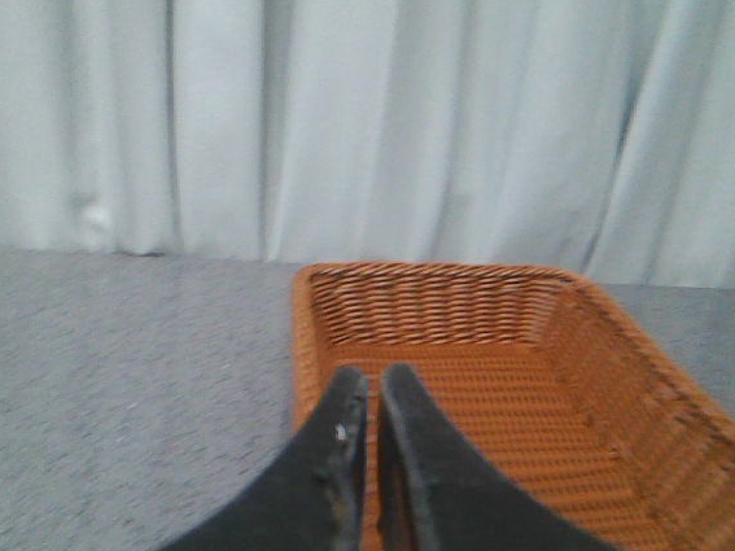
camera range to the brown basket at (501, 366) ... 49.0 centimeters
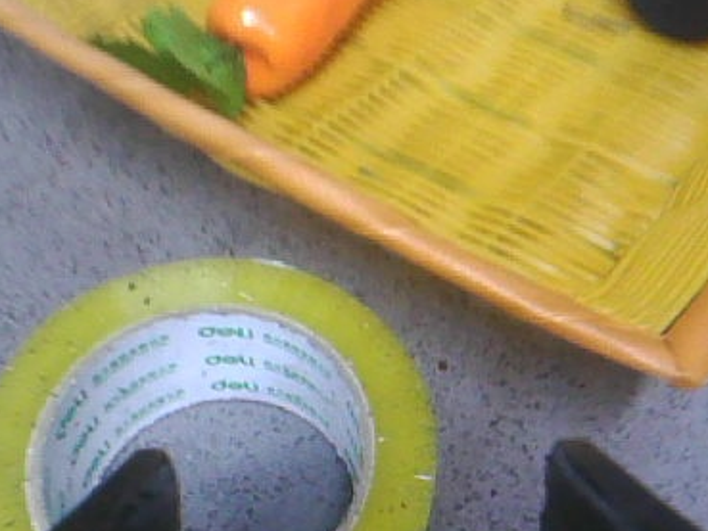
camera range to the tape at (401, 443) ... 22.3 centimeters
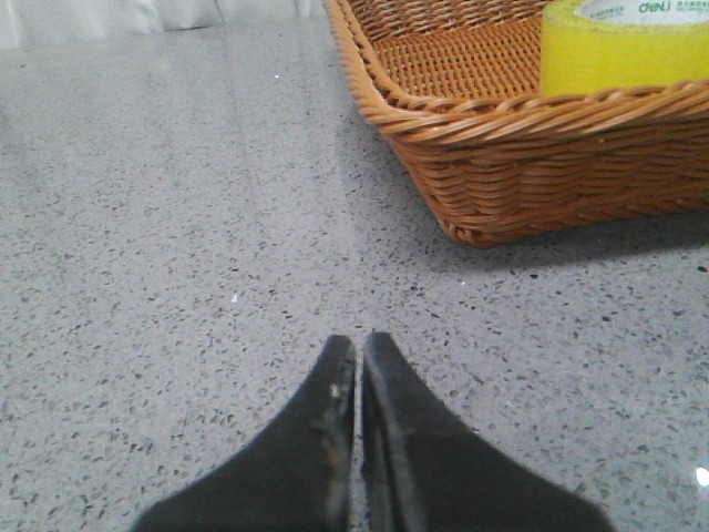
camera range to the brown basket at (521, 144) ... 17.0 centimeters
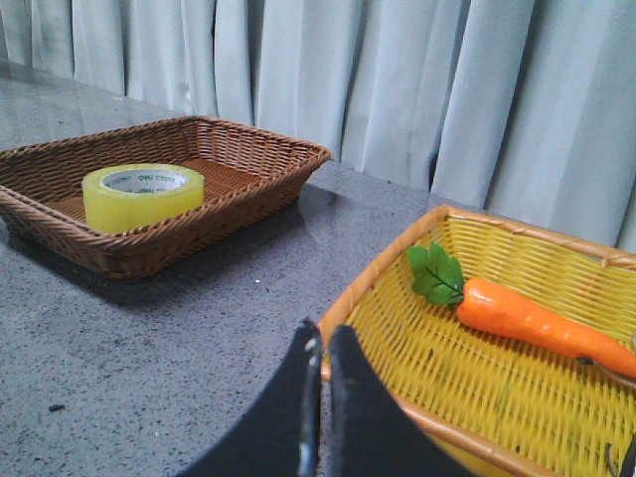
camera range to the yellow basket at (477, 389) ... 34.3 centimeters
